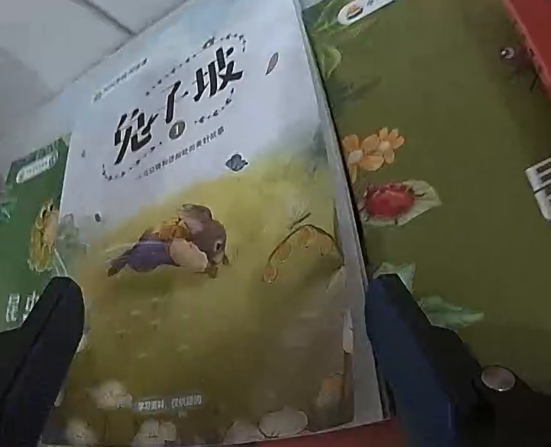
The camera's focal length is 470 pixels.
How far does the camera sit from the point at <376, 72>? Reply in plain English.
The point at <376, 72> has a depth from the camera of 0.156 metres.
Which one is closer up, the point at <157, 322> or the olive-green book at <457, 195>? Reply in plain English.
Looking at the point at <157, 322> and the olive-green book at <457, 195>, what sits nearer the lens is the olive-green book at <457, 195>.
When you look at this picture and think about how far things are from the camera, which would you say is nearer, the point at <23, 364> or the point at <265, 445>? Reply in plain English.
Out of the point at <23, 364> and the point at <265, 445>, closest to the camera is the point at <23, 364>.
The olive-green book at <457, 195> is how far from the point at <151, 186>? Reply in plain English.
Between the point at <151, 186> and the olive-green book at <457, 195>, the distance is 0.134 metres.
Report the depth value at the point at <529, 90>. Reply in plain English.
The scene depth at the point at <529, 90> is 0.118 metres.
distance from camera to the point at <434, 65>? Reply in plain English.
Seen from the camera, the point at <434, 65> lies at a depth of 0.142 metres.
